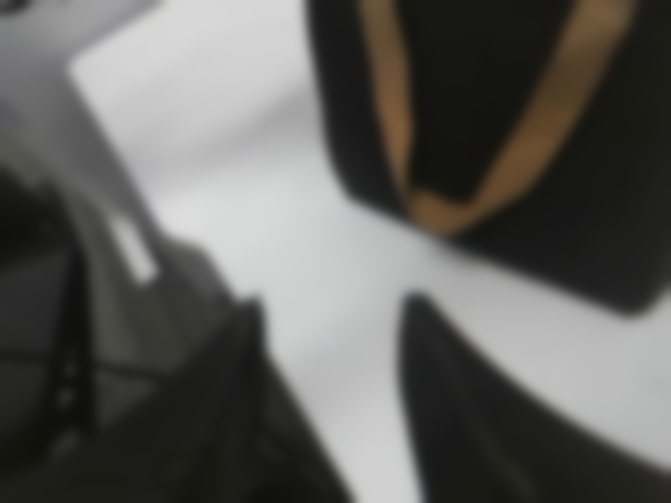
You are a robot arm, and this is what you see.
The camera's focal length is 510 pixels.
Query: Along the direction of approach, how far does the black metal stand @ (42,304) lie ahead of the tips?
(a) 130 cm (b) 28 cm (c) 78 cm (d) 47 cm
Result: b
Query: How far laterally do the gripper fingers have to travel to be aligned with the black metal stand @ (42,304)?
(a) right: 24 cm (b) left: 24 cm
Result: b
